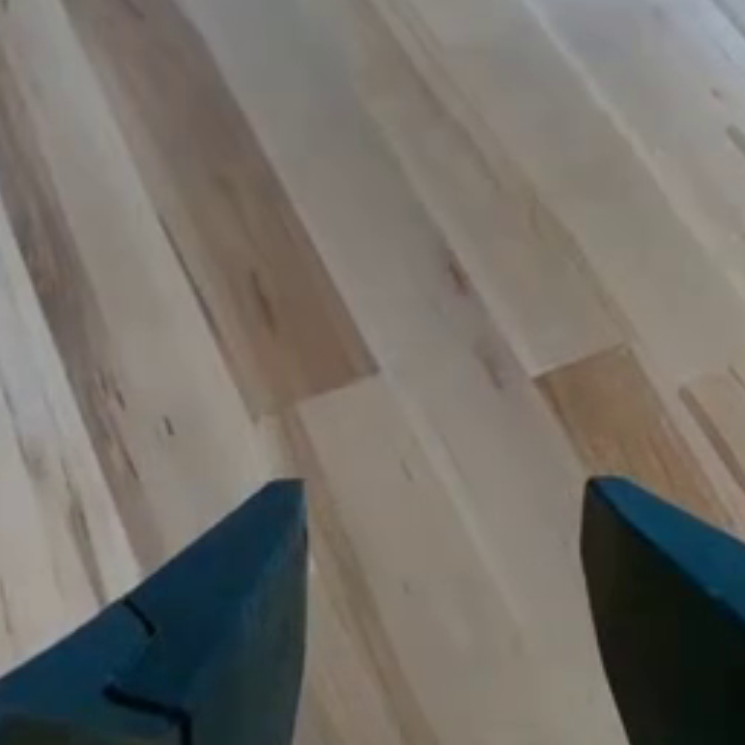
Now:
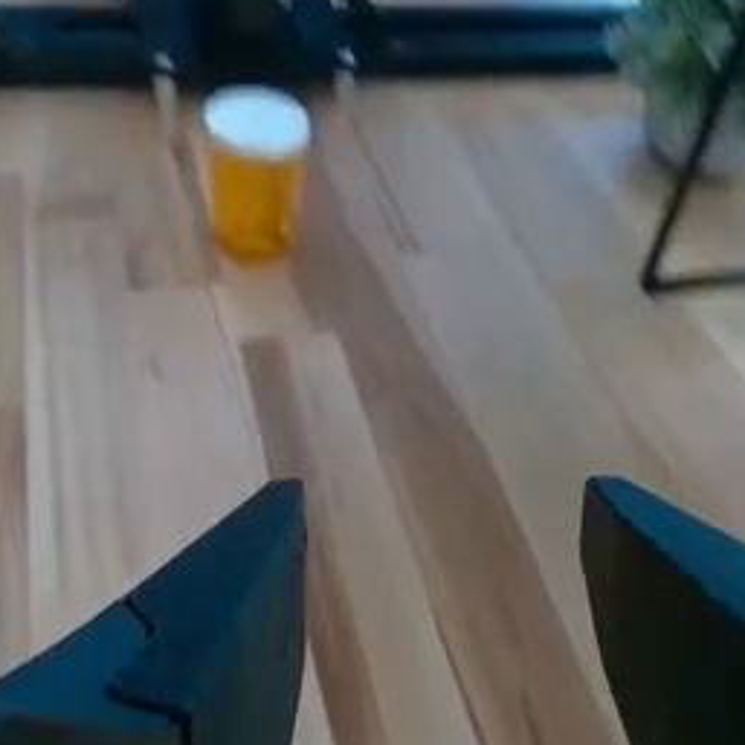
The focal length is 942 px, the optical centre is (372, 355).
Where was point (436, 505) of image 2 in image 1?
[148, 93]
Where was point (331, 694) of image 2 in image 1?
[43, 283]
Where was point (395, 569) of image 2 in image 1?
[106, 159]
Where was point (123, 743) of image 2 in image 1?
on the gripper
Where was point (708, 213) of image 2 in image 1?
out of view
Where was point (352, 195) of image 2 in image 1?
out of view
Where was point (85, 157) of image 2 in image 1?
out of view
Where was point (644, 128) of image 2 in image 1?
out of view
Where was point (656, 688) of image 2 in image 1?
on the gripper
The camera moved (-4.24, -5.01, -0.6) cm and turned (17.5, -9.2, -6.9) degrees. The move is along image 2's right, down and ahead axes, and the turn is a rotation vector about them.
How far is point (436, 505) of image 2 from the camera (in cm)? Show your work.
Match in image 1: (148, 93)
Lens distortion: small
With the camera's turn undone = (148, 93) rotated by (-17.5, 9.2, 6.9) degrees = (324, 375)
Disparity in y = 375 - 505 = -130 px
Pixels from centre = 375 - 355 = 20 px
Depth = (focal length · move down - pixels from centre · move ahead) / disparity = (942 · (-5.01) - 20 · (-0.6)) / (-130) = (-4719.42 - (-12)) / (-130) = -4707.42 / (-130) = 36.2 cm
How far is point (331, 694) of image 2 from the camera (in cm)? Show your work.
Match in image 1: (43, 283)
Lens distortion: small
With the camera's turn undone = (43, 283) rotated by (-17.5, 9.2, 6.9) degrees = (195, 542)
Disparity in y = 542 - 694 = -152 px
Pixels from centre = 542 - 355 = 187 px
Depth = (focal length · move down - pixels from centre · move ahead) / disparity = (942 · (-5.01) - 187 · (-0.6)) / (-152) = (-4719.42 - (-112.2)) / (-152) = -4607.22 / (-152) = 30.3 cm
